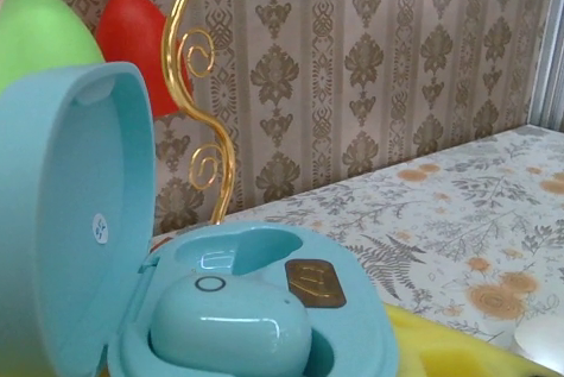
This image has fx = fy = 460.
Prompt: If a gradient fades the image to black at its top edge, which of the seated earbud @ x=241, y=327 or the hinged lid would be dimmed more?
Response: the hinged lid

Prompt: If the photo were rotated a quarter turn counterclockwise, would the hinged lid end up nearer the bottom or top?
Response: bottom

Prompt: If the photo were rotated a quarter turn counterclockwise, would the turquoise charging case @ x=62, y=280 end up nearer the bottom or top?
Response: bottom

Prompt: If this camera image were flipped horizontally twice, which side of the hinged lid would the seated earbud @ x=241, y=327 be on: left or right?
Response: right

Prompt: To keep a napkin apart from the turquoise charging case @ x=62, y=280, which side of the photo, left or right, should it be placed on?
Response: right

